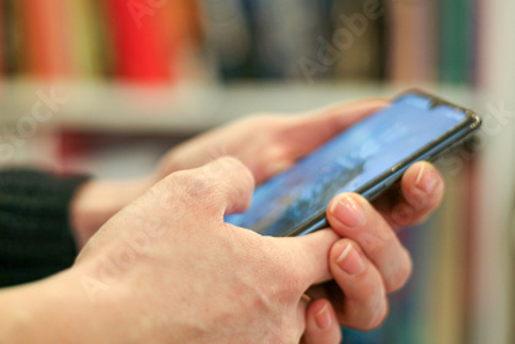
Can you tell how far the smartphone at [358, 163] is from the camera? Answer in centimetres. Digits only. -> 39
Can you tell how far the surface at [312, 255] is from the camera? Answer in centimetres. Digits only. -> 36
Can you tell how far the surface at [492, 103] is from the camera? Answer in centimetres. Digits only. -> 56
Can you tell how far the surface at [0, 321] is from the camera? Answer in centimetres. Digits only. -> 31
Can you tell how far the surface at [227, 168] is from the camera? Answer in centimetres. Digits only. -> 36
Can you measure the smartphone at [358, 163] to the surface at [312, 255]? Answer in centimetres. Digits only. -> 5
